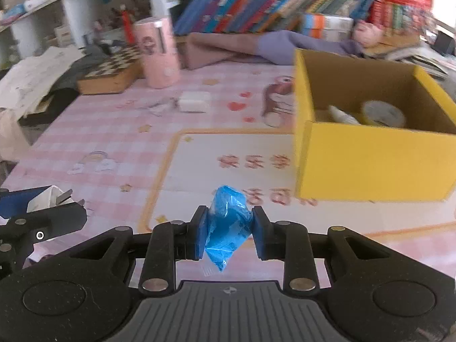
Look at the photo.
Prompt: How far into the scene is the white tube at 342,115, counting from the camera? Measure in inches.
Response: 14.9in

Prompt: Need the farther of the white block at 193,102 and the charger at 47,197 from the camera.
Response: the white block

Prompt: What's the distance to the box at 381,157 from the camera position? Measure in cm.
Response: 23.7cm

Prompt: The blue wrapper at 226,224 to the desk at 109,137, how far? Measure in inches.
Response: 15.4in

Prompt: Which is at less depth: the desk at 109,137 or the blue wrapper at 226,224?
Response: the blue wrapper

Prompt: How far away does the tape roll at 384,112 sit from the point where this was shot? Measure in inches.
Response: 15.4in

